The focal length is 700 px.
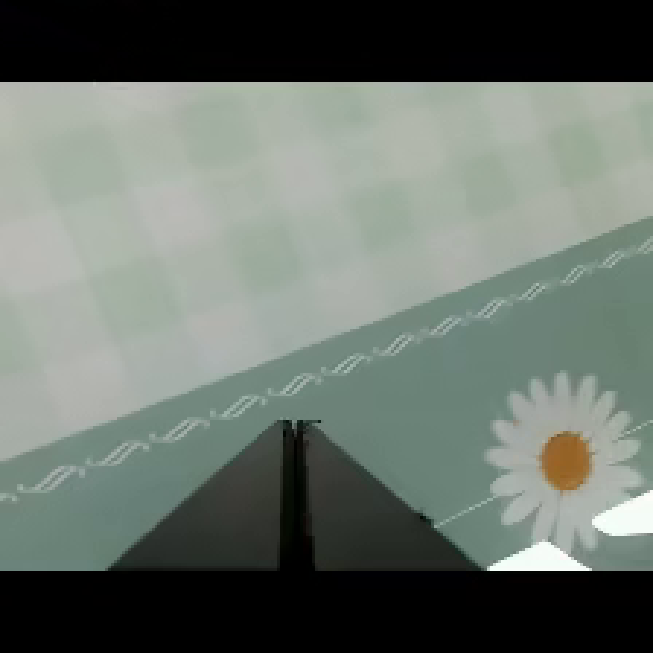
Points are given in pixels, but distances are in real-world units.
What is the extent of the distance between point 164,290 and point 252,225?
0.207 ft

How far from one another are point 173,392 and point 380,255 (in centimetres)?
15.1

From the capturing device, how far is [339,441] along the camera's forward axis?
411 millimetres

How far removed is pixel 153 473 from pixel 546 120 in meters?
0.343

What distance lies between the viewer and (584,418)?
470 millimetres

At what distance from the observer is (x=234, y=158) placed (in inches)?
15.84

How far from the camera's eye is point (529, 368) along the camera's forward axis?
1.508 feet

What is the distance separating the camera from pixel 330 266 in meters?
0.419

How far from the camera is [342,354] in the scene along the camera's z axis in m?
0.417

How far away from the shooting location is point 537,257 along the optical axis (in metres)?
0.471

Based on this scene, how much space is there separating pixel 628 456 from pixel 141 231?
1.161 feet

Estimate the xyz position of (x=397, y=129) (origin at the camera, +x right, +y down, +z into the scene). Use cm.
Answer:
(5.8, -13.0, 43.8)

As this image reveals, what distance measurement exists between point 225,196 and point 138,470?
160 mm

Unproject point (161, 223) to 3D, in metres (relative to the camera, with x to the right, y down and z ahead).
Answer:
(-0.079, -0.063, 0.386)

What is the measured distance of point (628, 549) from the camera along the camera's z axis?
0.473 metres

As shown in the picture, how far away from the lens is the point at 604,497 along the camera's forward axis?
47.0cm

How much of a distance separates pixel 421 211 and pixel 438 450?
0.492ft

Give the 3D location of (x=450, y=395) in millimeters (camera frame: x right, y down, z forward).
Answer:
(91, 36, 438)
